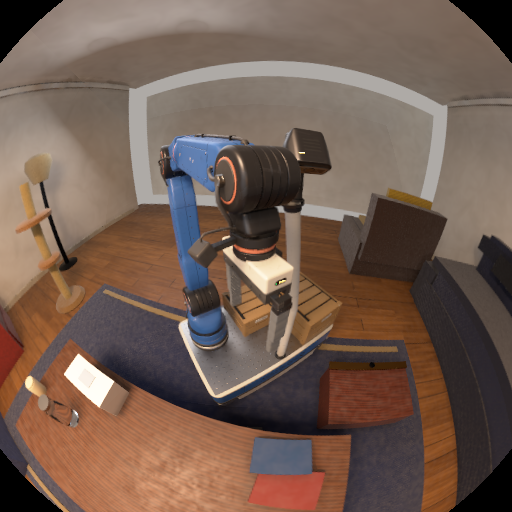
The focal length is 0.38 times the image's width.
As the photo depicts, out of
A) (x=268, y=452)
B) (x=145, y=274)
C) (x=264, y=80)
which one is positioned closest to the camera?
(x=268, y=452)

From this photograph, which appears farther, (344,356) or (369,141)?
(369,141)

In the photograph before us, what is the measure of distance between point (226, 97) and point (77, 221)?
3.80 meters

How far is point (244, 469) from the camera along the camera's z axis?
1.164ft

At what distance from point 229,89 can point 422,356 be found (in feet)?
17.12

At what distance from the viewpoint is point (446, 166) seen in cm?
184.3

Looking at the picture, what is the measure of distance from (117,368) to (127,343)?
229mm

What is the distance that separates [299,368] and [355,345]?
0.49 m

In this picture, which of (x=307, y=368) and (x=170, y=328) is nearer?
(x=307, y=368)

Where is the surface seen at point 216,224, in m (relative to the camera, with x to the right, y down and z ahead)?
(-0.618, -0.493, 2.952)

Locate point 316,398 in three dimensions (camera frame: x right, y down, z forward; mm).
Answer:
(369, 868, 912)

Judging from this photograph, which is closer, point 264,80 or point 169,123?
point 264,80

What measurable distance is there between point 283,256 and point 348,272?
78.3cm

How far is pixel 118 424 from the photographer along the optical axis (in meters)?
0.40

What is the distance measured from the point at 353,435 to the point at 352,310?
1.07 metres

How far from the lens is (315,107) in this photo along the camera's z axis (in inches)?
116.36

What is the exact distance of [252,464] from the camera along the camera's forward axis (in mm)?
349

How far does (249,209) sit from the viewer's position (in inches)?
8.46

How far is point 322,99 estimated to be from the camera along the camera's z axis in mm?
2822

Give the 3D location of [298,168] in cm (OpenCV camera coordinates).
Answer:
(5.1, -10.5, 21.1)

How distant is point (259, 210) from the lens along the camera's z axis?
23.8cm

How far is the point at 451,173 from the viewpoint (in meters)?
1.75

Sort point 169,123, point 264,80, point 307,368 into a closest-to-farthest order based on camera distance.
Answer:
point 307,368, point 264,80, point 169,123
